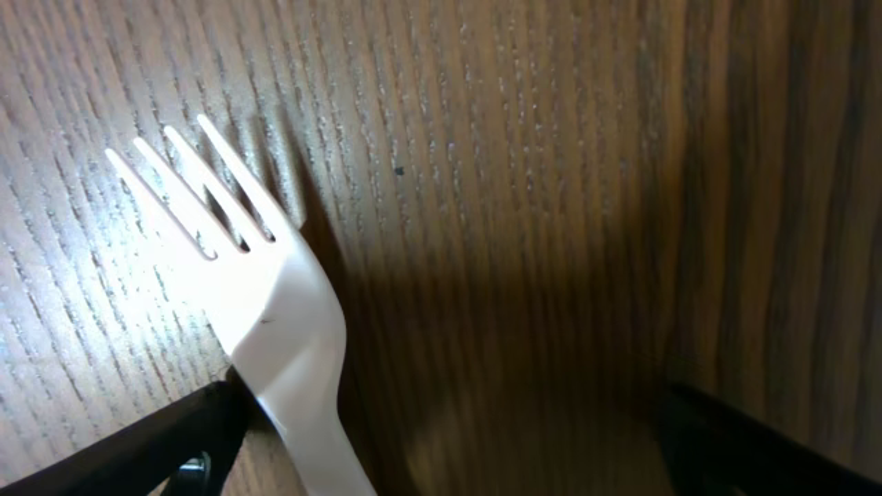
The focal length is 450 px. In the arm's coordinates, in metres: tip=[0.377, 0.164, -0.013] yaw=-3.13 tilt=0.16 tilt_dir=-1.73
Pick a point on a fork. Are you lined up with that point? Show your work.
Fork: at (262, 288)
Where the gripper would land: (440, 402)
Gap right in the picture ≈ -0.035 m
Gap up in the picture ≈ 0.027 m
Picture right, in the arm's axes = (cos(yaw), sin(yaw)) = (cos(-3.13), sin(-3.13)) = (-1.000, -0.012)
Picture up, in the arm's axes = (-sin(yaw), cos(yaw)) = (0.012, -1.000)
Move = gap right × picture right + gap up × picture up = -0.035 × (-1.000, -0.012) + 0.027 × (0.012, -1.000) = (0.035, -0.027) m
Goal = tip + move = (0.377, 0.164) + (0.035, -0.027) = (0.412, 0.137) m
Distance to move = √(0.035² + (-0.027)²) = 0.044 m
Lined up (within 0.02 m)? 0.044 ≥ 0.02, so no
